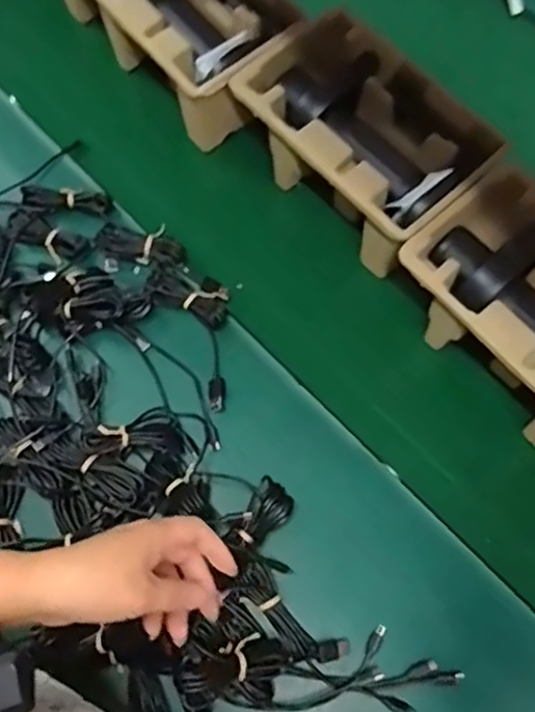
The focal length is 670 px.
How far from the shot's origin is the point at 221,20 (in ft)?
2.334

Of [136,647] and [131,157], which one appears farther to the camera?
[131,157]

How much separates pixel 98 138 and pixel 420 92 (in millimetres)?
386

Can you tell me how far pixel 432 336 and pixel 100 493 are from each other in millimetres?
338

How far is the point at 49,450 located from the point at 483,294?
1.298ft

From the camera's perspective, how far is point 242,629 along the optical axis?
1.765 ft

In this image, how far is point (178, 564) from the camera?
457 millimetres

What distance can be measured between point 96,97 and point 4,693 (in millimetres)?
689

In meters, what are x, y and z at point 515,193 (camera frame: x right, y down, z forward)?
(0.215, -0.140, 0.595)

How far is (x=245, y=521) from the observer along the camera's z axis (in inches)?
22.09

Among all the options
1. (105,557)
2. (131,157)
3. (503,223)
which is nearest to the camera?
(105,557)

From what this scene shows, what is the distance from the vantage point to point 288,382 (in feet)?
2.061

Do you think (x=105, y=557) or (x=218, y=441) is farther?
(x=218, y=441)

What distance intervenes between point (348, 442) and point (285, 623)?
16.8 cm

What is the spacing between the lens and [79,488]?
0.581 m

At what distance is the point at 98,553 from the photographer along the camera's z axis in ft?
1.253

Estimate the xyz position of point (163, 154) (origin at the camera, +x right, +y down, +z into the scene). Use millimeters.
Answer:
(-120, -232, 783)

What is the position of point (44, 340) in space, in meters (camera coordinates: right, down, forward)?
(-0.214, -0.014, 0.644)

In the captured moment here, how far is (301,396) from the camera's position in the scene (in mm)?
625

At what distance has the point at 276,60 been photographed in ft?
2.088

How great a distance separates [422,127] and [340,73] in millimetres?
96

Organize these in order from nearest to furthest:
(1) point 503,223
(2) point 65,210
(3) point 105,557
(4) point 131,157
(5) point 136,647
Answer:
1. (3) point 105,557
2. (5) point 136,647
3. (1) point 503,223
4. (2) point 65,210
5. (4) point 131,157

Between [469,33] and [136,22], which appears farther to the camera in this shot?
[469,33]
